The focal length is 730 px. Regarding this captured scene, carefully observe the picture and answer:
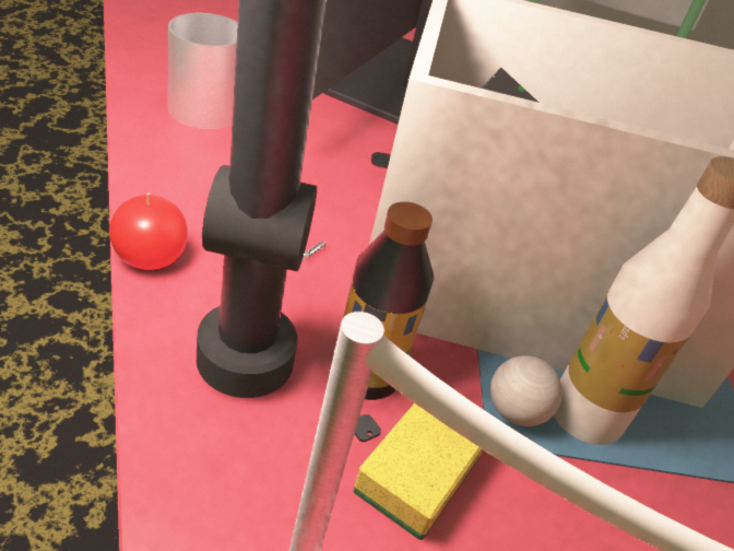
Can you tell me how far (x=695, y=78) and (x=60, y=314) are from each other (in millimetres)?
1245

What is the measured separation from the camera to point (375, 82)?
94.0cm

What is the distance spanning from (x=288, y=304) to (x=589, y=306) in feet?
0.797

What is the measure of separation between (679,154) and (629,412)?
0.621 feet

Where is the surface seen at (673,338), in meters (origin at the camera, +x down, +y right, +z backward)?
(0.041, 0.202, -0.492)

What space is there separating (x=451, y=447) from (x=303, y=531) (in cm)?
21.6

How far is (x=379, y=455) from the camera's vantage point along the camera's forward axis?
0.489m

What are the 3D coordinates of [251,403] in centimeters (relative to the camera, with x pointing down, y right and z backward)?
(9.5, -8.5, -53.8)

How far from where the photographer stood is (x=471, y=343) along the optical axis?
62.0 centimetres

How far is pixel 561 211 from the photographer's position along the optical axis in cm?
52.4

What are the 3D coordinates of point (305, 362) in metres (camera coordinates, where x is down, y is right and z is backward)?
(0.069, -0.049, -0.578)

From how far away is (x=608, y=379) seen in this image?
0.526 m

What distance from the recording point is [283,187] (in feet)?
1.424

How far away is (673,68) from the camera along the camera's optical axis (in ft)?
2.090

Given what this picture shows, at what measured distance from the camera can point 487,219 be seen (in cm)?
53.9

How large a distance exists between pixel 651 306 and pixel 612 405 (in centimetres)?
9.3

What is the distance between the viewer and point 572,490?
250mm

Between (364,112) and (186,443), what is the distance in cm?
52.0
